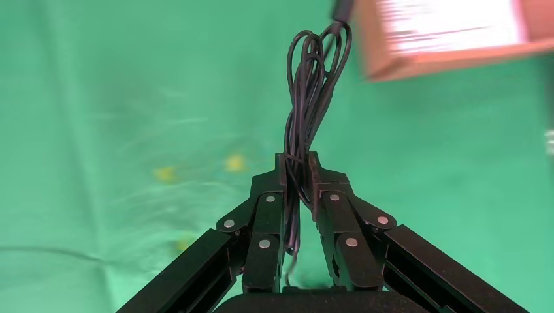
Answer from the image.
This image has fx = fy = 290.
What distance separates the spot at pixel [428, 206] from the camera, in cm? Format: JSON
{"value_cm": 29}
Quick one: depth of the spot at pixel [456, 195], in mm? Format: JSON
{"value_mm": 303}
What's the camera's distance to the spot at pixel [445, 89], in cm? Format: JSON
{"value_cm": 30}
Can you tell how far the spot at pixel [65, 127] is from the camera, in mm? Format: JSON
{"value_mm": 221}
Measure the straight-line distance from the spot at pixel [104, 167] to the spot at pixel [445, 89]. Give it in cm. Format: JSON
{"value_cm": 34}
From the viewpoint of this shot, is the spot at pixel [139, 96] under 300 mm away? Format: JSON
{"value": true}
